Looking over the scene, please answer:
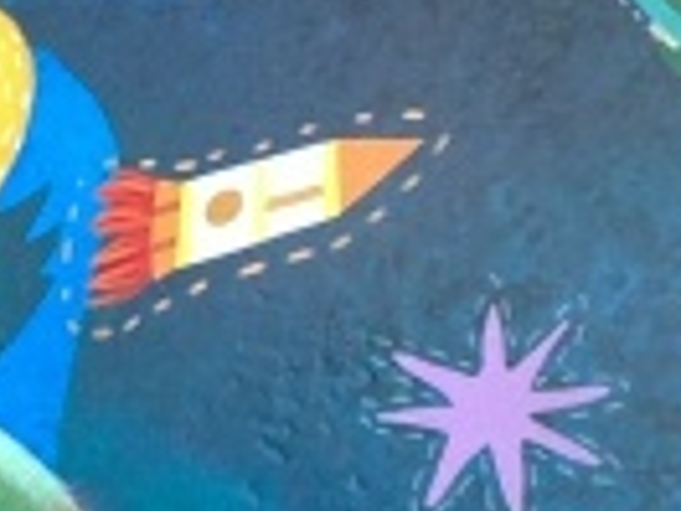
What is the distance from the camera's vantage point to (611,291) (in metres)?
0.11

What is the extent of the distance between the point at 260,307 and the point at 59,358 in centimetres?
2.7

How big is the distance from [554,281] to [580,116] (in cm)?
1.9

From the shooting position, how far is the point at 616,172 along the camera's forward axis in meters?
0.12

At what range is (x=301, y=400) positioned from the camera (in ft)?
0.39

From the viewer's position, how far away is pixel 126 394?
0.13 m

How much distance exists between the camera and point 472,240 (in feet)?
0.39

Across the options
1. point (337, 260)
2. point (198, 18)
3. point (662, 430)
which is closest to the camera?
point (662, 430)

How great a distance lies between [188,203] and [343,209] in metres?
0.02

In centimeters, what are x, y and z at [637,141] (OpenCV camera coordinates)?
(3.0, -1.2, 11.6)

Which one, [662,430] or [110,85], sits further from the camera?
[110,85]

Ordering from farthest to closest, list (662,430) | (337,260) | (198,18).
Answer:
(198,18) → (337,260) → (662,430)

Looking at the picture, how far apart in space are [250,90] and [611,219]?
0.160 feet

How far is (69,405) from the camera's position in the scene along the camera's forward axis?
0.13 metres

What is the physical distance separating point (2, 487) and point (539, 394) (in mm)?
63

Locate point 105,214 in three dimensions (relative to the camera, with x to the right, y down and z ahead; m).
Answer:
(-0.030, -0.005, 0.140)

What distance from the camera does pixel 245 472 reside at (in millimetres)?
118

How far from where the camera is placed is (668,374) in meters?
0.10

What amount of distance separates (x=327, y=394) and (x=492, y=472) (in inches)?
0.77

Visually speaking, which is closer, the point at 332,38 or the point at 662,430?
the point at 662,430

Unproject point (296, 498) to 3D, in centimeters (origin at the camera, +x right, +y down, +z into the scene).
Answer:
(-0.5, 2.5, 11.5)

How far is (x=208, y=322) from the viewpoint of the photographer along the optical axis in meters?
0.13
